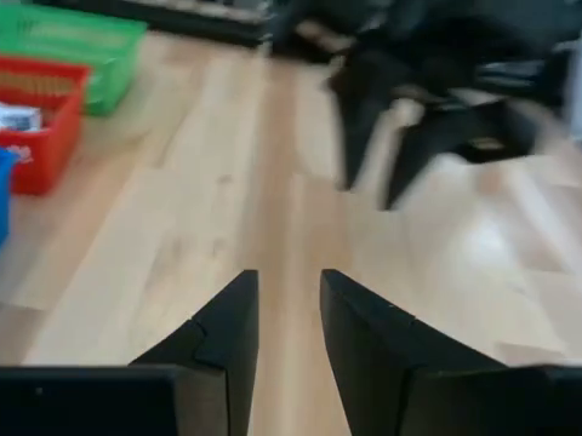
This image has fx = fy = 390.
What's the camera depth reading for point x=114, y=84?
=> 353 millimeters
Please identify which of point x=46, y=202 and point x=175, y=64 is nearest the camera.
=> Point x=46, y=202
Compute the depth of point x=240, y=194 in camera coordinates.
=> 317 millimeters
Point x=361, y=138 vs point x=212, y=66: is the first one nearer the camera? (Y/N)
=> Y
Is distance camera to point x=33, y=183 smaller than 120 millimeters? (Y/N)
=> N
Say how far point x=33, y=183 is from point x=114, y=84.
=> 138 millimeters
